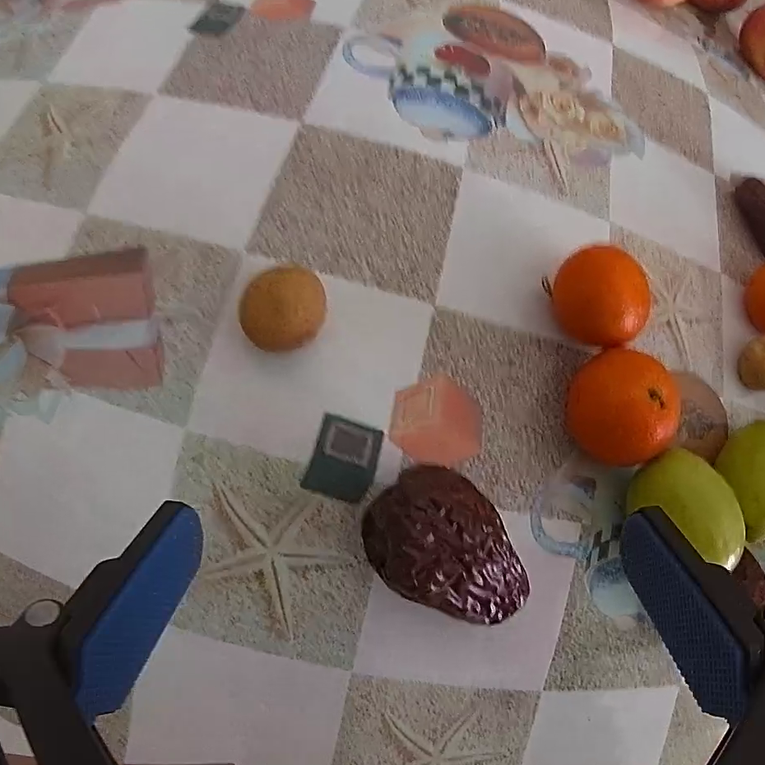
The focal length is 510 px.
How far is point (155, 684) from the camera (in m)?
0.118
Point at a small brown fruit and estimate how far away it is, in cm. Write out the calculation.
Position in the image: (282, 308)
Edges: (238, 308), (326, 308)
Size in the image = 326 − 238 = 88 px
True size ≈ 2.5 cm
Depth = focal length × true size ÷ size in the image = 510 × 2.5 ÷ 88 = 14.5 cm
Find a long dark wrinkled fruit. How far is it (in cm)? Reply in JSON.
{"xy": [433, 538], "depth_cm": 11.9}
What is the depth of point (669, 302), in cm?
19.1
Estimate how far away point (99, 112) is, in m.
0.161
